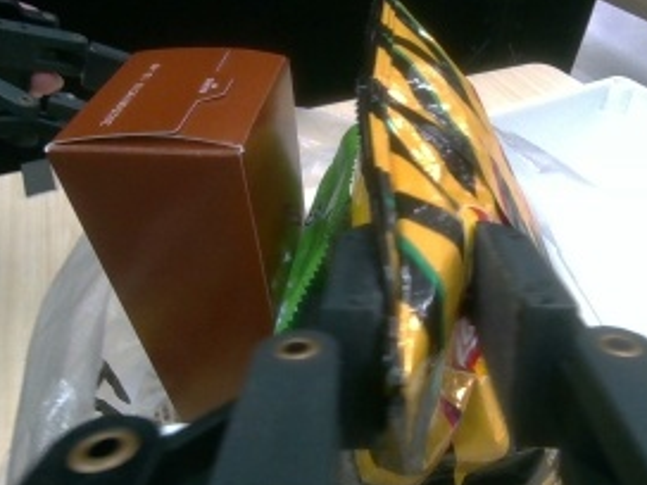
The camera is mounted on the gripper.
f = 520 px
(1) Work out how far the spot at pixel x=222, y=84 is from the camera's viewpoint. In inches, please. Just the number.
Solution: 5.7
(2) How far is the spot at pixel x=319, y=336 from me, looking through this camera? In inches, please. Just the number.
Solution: 2.8
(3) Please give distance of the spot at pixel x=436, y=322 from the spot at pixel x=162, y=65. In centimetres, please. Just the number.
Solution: 11.6
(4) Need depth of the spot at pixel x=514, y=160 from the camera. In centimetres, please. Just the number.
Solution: 38.5
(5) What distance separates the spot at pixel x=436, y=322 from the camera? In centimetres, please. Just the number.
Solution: 8.5
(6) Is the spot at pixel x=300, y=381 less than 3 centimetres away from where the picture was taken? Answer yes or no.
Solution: no
